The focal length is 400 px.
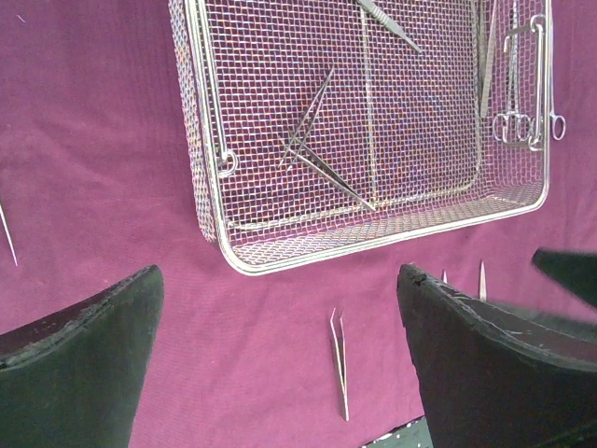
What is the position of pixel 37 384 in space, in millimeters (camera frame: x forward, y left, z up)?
(72, 48, -30)

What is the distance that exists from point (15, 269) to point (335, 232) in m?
0.234

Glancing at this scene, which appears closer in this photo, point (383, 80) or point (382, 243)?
point (382, 243)

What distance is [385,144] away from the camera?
382 millimetres

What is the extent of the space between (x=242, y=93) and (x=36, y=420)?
27.0cm

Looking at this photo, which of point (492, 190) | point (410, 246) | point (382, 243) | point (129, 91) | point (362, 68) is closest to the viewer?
point (129, 91)

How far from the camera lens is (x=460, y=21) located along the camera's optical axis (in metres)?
0.415

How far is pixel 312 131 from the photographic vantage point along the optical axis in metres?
0.341

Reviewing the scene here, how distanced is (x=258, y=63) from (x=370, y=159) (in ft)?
0.440

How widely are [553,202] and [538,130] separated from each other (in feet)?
0.590

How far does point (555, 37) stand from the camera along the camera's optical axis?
0.502m

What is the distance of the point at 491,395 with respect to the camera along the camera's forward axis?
0.084 meters

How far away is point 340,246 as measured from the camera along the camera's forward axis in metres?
0.290

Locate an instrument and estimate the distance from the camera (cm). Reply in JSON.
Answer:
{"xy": [317, 163], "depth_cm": 34.6}

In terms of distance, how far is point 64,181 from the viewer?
9.95 inches

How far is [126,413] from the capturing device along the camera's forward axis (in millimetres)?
113

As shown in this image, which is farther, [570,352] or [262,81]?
[262,81]

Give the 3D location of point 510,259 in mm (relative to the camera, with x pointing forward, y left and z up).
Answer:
(500, -261, -43)
